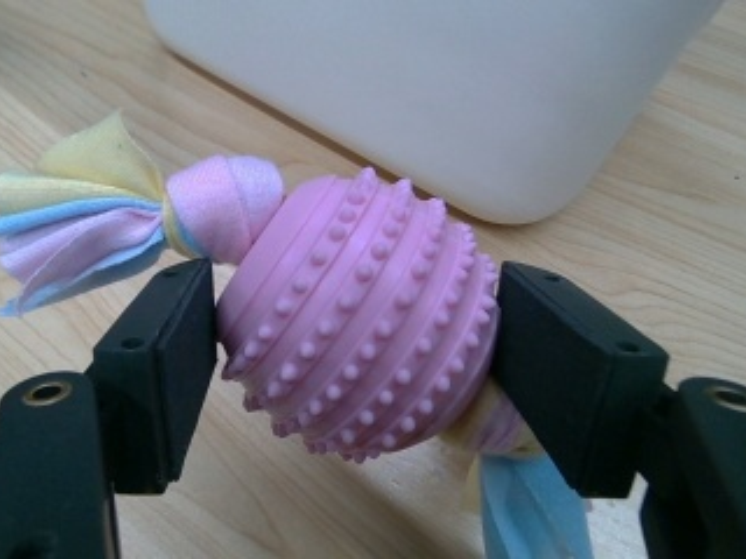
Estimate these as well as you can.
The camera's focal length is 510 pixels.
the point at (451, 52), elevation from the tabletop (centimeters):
7.7
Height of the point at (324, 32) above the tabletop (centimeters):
6.4
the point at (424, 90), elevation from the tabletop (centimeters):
5.9
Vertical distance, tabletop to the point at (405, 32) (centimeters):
7.7
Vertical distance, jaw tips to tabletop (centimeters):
7.3
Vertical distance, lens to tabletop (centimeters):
17.1
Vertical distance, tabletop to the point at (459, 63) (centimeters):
7.4
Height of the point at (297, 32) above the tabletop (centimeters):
5.9
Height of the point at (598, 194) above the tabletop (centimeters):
0.0
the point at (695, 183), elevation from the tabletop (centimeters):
0.0
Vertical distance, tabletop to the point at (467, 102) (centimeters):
6.2
